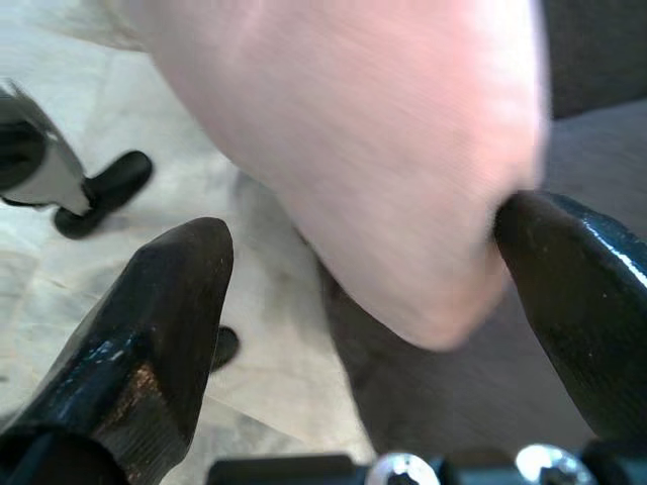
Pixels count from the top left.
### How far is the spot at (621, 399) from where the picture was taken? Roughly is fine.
0.06 m

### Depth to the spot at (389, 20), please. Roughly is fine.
0.08 m

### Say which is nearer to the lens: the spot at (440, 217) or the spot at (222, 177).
the spot at (440, 217)

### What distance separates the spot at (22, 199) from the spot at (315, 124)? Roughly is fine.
0.51 m

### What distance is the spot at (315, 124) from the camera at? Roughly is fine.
0.09 m

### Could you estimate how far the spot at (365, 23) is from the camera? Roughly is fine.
0.08 m

